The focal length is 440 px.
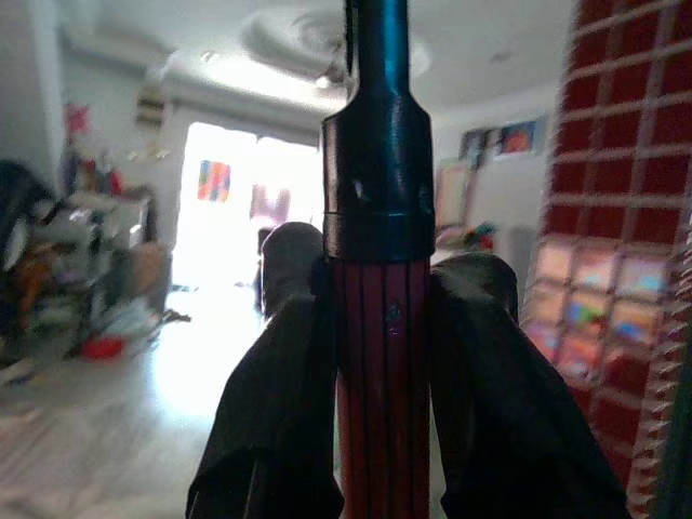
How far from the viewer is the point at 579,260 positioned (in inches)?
19.99

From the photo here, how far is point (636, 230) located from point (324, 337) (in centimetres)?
48.6

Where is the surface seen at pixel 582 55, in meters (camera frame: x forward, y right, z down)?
(0.517, 0.273, -0.237)

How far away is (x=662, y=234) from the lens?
1.431 feet

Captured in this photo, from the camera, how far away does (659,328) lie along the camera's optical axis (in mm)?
437

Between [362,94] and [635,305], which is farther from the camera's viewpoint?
[635,305]

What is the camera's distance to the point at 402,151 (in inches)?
3.13

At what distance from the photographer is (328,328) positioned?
0.080m

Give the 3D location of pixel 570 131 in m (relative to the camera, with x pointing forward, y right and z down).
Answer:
(0.522, 0.262, -0.150)

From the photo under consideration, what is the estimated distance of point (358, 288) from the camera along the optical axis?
0.085m

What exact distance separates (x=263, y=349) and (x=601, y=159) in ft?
1.726

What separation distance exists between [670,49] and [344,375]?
1.720 ft

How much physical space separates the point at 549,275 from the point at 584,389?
0.446 ft

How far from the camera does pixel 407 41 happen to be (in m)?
0.079

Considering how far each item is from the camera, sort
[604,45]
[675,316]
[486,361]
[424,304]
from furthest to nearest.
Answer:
1. [604,45]
2. [675,316]
3. [424,304]
4. [486,361]

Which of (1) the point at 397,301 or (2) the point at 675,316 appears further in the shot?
(2) the point at 675,316

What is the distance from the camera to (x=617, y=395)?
18.10 inches
